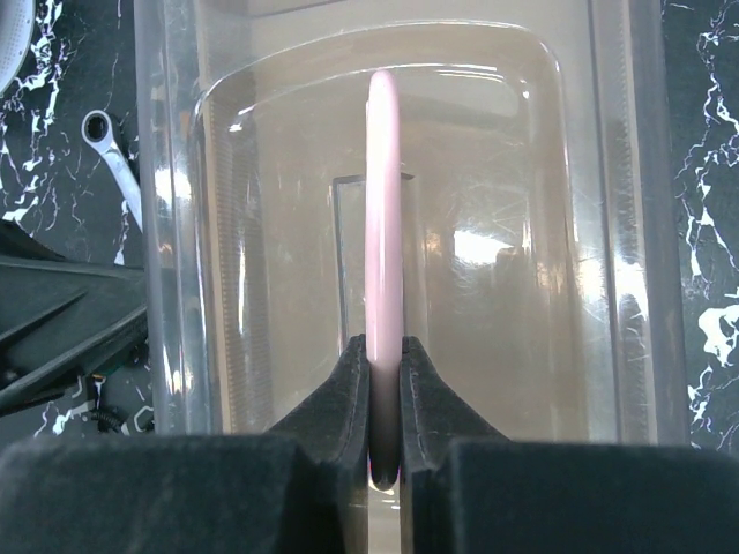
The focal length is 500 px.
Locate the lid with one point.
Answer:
(550,231)

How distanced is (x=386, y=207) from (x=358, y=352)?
0.159 feet

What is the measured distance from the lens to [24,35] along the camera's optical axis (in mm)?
483

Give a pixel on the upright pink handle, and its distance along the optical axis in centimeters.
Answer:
(383, 208), 8.7 centimeters

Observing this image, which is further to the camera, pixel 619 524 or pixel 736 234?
pixel 736 234

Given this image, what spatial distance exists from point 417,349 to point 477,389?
0.06 metres

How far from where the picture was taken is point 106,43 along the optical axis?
461 millimetres

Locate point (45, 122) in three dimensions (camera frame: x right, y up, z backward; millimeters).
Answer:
(-302, 144, -480)

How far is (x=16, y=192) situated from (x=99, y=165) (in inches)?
3.87

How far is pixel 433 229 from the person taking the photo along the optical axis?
0.19 meters

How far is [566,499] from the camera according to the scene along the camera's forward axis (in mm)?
30

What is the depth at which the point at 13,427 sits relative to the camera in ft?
1.61

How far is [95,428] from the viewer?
463 mm

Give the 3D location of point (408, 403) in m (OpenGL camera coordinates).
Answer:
(0.007, -0.023, -0.092)

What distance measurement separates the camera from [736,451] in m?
0.32

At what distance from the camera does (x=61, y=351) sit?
0.23 meters

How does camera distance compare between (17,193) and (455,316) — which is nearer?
(455,316)

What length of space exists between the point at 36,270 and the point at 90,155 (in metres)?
0.28

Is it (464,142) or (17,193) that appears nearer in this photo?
(464,142)
